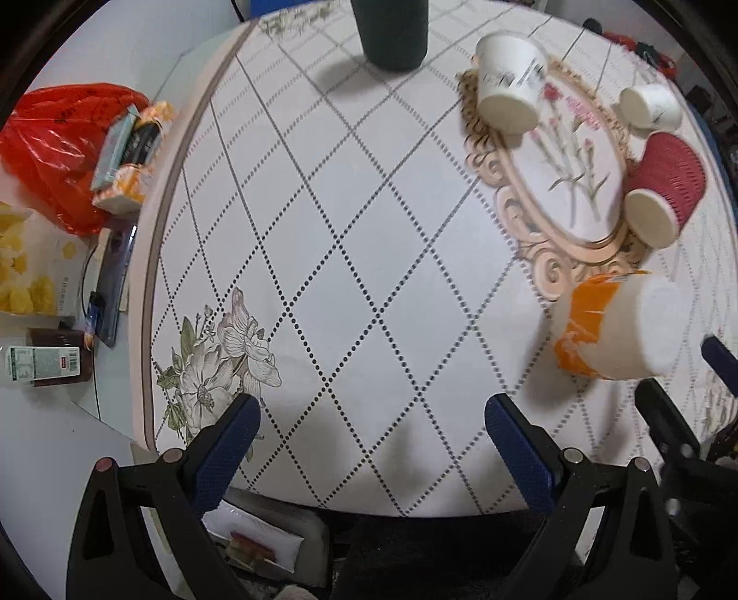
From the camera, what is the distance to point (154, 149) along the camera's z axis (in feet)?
0.693

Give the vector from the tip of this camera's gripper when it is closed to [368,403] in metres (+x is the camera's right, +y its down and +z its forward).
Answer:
(-0.001, 0.029, 0.061)

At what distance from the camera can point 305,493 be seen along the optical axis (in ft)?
0.630

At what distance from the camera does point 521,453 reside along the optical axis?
0.075 metres

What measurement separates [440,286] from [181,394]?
247 mm

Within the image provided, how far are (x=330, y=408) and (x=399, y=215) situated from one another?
14.9 cm

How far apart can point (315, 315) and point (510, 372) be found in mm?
146

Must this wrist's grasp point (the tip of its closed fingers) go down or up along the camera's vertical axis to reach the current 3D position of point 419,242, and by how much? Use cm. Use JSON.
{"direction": "up", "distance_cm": 8.4}

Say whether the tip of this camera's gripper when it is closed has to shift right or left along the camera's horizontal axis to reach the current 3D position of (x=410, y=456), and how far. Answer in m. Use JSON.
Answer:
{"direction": "right", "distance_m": 0.029}

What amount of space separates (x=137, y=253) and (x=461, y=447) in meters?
0.367

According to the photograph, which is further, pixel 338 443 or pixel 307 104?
pixel 307 104

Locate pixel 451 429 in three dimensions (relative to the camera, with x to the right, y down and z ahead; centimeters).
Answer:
(5.7, 8.3, 18.2)

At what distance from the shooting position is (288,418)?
0.651ft

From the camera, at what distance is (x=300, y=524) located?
0.466 metres

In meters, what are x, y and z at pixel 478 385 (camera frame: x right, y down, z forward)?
(0.075, 0.051, 0.182)

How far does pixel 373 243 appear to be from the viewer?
19.8 cm

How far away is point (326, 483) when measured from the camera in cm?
19.0

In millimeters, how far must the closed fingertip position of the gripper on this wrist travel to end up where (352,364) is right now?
65

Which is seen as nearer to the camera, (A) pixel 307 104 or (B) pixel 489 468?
(B) pixel 489 468

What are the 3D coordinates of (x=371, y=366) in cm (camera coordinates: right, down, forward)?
(0.0, 3.8, 19.3)

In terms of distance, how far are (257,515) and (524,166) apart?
28.95 inches

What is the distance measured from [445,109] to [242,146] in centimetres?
19.5

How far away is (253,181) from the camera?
0.217 metres

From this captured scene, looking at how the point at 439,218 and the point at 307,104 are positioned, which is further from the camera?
the point at 307,104

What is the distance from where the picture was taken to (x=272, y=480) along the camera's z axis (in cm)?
19.7
